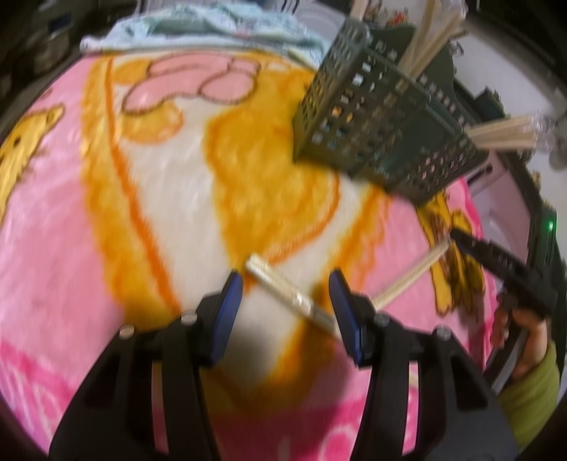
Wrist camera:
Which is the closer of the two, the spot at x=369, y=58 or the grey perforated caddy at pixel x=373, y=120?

The spot at x=369, y=58 is nearer the lens.

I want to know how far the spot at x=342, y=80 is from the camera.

Somewhere near 0.113 meters.

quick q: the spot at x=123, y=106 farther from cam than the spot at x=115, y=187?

Yes.

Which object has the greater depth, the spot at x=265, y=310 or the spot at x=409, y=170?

The spot at x=409, y=170.

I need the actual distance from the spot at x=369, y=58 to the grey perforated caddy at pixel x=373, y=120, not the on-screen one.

0.050 meters or so.

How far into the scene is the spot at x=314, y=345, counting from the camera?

I'd say 0.115 meters.

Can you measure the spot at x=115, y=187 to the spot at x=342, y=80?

Around 0.160 meters, point to point.

